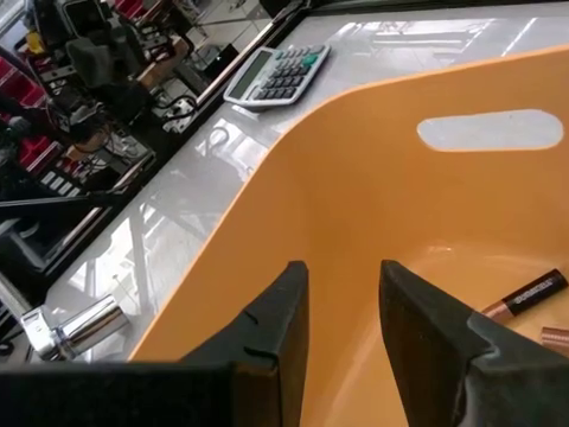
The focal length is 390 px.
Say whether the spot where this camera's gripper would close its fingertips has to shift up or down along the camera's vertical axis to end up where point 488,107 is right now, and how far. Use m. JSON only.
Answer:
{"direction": "up", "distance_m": 0.062}

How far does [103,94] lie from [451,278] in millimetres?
602

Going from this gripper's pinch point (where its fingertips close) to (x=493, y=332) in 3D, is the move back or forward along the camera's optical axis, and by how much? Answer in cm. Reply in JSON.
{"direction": "back", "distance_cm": 4.6}

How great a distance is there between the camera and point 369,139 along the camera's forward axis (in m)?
0.199

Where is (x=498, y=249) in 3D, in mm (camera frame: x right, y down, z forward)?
(120, 20, 207)

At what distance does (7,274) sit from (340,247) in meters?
0.698

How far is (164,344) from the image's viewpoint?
180mm

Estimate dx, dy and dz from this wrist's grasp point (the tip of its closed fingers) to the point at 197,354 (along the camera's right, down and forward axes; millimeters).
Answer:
(-32, 2, -48)

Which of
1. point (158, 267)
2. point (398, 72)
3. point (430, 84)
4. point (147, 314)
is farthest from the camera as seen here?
point (158, 267)

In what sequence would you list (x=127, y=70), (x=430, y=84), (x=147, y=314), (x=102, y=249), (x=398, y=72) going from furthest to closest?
(x=102, y=249), (x=127, y=70), (x=147, y=314), (x=398, y=72), (x=430, y=84)

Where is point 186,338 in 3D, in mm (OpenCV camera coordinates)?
(-45, 58, 183)

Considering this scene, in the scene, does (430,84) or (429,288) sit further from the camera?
(430,84)

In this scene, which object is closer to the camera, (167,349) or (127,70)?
(167,349)

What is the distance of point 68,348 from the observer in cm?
43.1

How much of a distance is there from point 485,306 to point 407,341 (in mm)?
140

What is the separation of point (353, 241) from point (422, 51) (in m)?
0.255

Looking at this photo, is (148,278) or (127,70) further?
(127,70)

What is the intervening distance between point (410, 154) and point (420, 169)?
0.010 metres

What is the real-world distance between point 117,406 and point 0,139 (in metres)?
2.466

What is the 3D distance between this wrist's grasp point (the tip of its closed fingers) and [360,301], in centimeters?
13.7

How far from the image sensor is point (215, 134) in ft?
2.141

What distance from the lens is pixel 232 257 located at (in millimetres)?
188

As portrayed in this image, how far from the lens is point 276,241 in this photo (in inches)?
7.84

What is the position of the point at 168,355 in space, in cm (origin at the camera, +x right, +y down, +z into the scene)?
(-5.3, 6.5, 18.1)

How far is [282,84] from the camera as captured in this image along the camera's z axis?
55.0 centimetres

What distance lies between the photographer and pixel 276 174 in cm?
19.2

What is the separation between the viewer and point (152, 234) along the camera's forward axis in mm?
581
